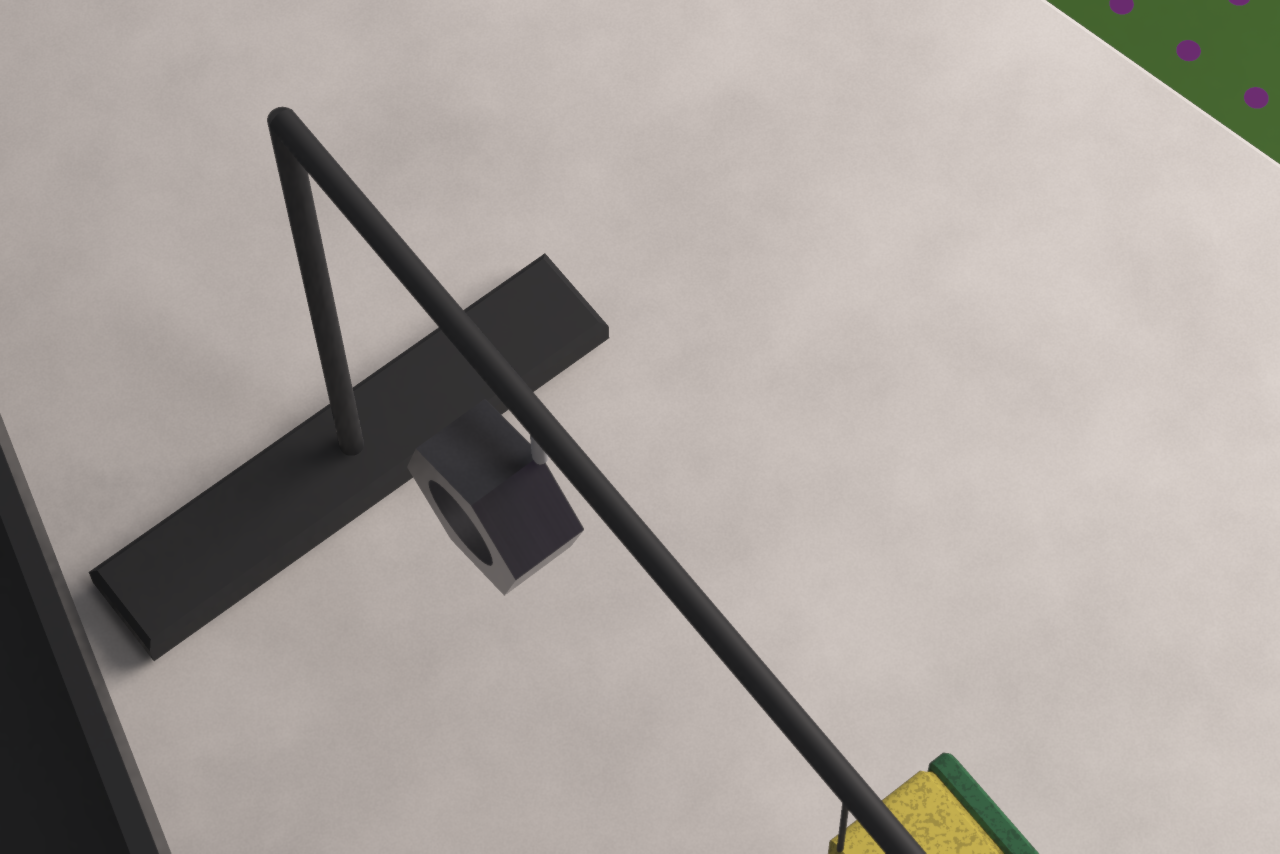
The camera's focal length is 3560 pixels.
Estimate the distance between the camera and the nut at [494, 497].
About 81.6 centimetres.

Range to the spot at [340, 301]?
About 103.5 centimetres.

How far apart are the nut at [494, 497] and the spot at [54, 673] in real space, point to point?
About 22.0 centimetres.

